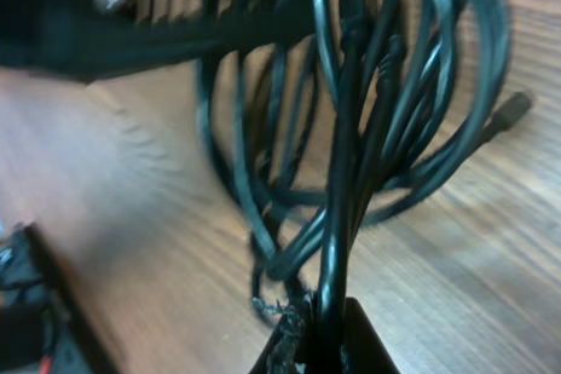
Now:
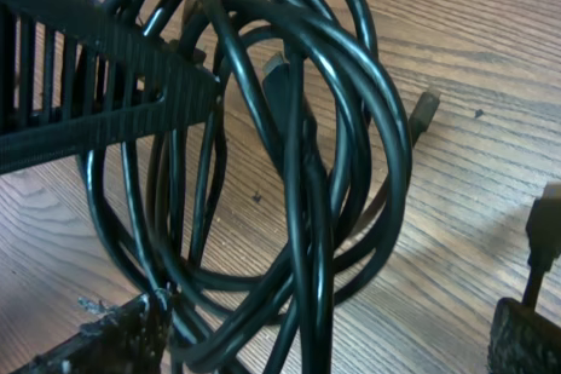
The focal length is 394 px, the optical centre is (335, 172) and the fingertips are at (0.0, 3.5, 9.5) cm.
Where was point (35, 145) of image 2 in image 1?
[173, 37]
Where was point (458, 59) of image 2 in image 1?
out of view
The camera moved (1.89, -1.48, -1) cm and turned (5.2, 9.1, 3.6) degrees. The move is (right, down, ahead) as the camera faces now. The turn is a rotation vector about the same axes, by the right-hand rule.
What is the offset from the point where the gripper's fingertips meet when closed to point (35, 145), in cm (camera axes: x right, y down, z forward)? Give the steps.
In image 1: (173, 37)
Lens distortion: small
Corrected for the turn = (173, 37) rotated by (-5.2, -9.1, -3.6) degrees = (92, 79)
Parallax in y = 79 - 145 = -66 px
Pixels from centre = 79 - 172 = -93 px
Depth = (focal length · move down - pixels from centre · move ahead) / parallax = (394 · (-1.48) - (-93) · (-1)) / (-66) = (-583.12 - 93) / (-66) = -676.12 / (-66) = 10.2 cm
Right of the camera = (x - centre x) · depth / focal length = (35 - 335) · 10.2 / 394 = -7.8 cm
Down from the camera = (y - centre y) · depth / focal length = (145 - 172) · 10.2 / 394 = -0.7 cm
Offset = (right, down, depth) - fingertips = (-7.8, -0.7, 10.2) - (0.0, 3.5, 9.5) = (-7.8, -4.2, 0.7) cm
Is that point where the fingertips would close? no
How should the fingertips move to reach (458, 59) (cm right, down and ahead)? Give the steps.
In image 1: out of view, so can't triangulate
Depth by eye ≈ 27.5 cm
Right of the camera = (x - centre x) · depth / focal length = (458 - 335) · 27.5 / 394 = 8.6 cm
Down from the camera = (y - centre y) · depth / focal length = (59 - 172) · 27.5 / 394 = -7.9 cm
Offset = (right, down, depth) - fingertips = (8.6, -7.9, 27.5) - (0.0, 3.5, 9.5) = (8.6, -11.4, 18.0) cm
Is that point where the fingertips would close? no
